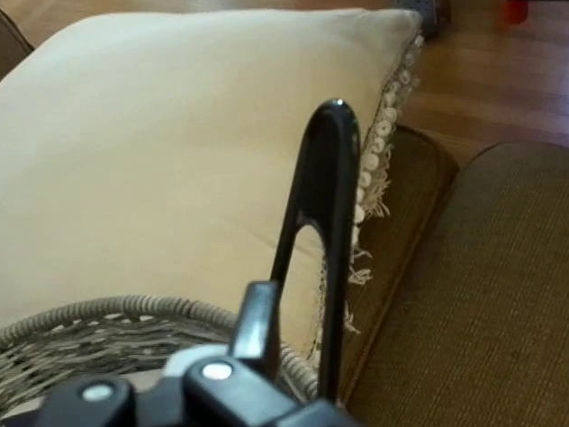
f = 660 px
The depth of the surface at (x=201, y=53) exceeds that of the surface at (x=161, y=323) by 27.5 cm.
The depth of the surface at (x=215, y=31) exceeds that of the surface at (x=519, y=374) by 11.8 cm.
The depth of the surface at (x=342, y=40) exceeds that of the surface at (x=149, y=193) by 9.0 cm.
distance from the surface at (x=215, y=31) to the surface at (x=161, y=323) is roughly 36.6 cm
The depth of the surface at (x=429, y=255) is 59.4 cm.
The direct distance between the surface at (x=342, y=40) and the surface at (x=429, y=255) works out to 20.9 cm.
